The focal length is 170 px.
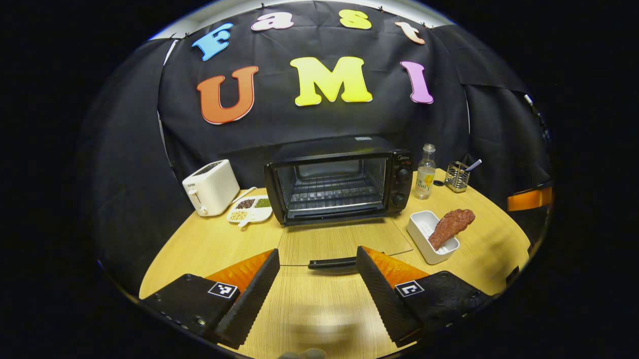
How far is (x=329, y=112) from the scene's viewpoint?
0.628 metres

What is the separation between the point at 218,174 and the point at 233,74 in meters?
0.519

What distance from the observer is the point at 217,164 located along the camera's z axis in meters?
0.547

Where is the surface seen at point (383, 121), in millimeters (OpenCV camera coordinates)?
(291, -298, 651)

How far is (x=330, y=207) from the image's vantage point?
0.401m

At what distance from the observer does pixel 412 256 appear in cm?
25.9

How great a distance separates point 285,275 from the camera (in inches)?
10.18

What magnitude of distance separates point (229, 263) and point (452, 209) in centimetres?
62.7

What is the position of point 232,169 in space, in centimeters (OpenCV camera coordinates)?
(-39.5, -5.6, 65.8)

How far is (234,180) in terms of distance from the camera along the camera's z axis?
606 mm

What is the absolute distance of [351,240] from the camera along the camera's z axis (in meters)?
0.339

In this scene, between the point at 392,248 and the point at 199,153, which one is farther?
the point at 199,153

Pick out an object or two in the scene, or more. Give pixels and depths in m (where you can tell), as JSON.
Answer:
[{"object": "black electric oven", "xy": [341, 182], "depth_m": 0.516}, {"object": "white toaster", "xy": [211, 187], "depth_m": 0.437}, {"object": "handle", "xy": [332, 262], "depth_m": 0.233}, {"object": "small glass bottle", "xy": [425, 175]}, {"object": "brown drumstick", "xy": [451, 226], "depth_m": 0.234}, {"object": "white dish", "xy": [425, 236]}]

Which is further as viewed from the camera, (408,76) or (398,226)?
(408,76)

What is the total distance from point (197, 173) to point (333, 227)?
497mm

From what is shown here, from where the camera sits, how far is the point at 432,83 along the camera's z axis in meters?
0.557

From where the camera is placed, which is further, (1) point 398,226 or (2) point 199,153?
(2) point 199,153

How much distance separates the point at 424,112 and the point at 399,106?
6.16 inches
